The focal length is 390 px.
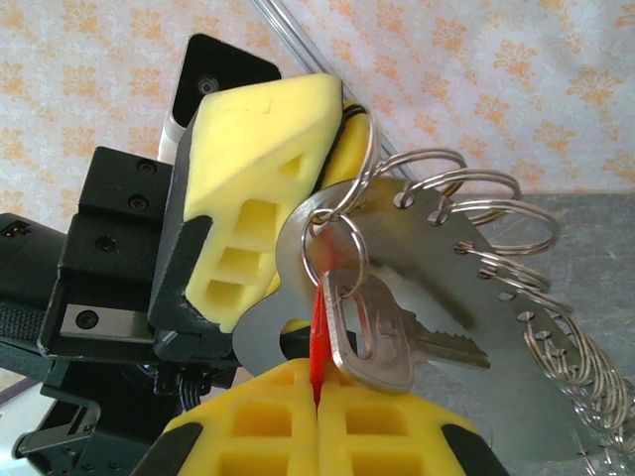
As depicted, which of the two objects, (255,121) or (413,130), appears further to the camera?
(413,130)

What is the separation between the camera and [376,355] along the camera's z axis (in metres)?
0.074

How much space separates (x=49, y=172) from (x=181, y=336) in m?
0.633

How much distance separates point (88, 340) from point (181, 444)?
7.7cm

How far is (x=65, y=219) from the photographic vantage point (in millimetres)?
608

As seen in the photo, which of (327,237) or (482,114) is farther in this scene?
(482,114)

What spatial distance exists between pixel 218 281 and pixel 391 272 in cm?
4.2

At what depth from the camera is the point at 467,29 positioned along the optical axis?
488 millimetres

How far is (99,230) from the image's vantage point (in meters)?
0.124

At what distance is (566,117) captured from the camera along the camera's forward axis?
1.609 feet

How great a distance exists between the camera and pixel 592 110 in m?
0.460

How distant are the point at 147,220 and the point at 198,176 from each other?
0.060 meters

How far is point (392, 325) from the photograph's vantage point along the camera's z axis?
0.271 feet

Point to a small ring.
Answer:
(336, 249)

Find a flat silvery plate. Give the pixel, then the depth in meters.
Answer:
[437,269], 0.093 meters

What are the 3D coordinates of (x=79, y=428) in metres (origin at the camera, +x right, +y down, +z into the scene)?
(-0.129, 0.103, 0.204)

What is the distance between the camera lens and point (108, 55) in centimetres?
61.0

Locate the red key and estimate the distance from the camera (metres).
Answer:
(317,332), 0.079 metres

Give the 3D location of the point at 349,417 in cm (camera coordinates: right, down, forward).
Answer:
(0.5, 3.3, 7.0)

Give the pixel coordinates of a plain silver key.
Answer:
(377,338)

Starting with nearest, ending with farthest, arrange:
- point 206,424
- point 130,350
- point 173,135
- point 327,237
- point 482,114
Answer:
point 206,424, point 327,237, point 130,350, point 173,135, point 482,114
